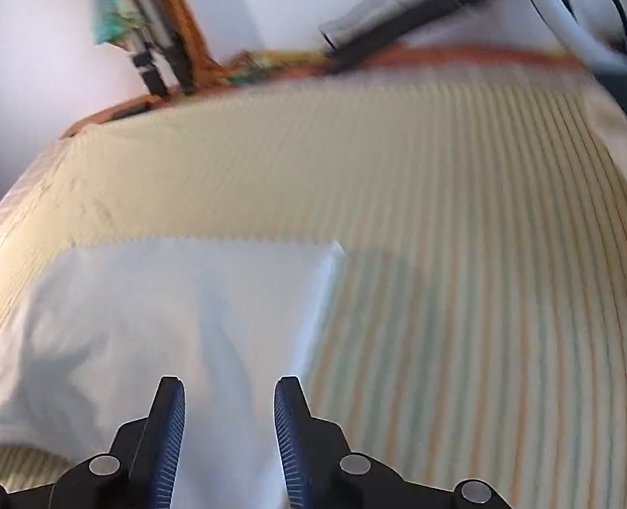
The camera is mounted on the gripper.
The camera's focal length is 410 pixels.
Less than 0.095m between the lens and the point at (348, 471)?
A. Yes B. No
A. Yes
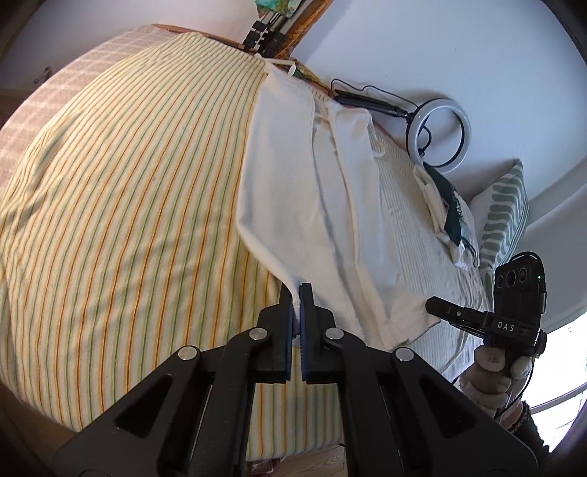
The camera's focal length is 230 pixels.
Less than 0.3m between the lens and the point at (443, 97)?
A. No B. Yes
A. No
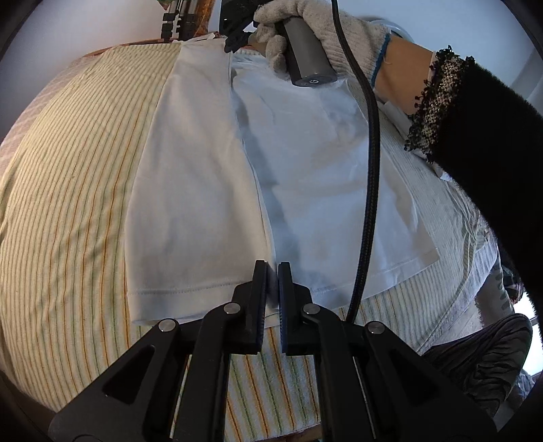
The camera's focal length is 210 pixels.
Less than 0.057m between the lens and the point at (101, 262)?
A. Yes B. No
B. No
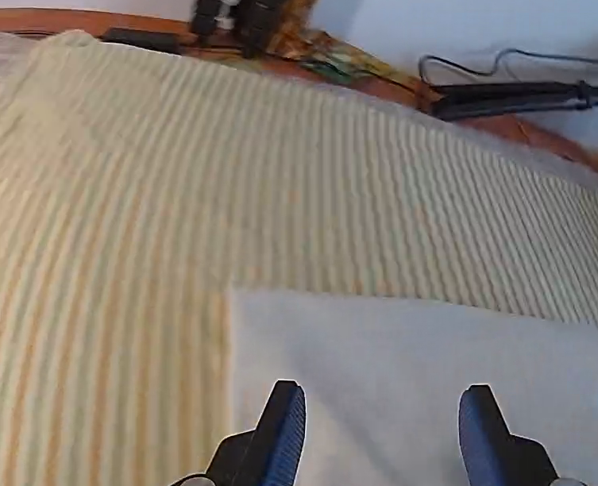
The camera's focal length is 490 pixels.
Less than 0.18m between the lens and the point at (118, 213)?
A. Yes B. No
B. No
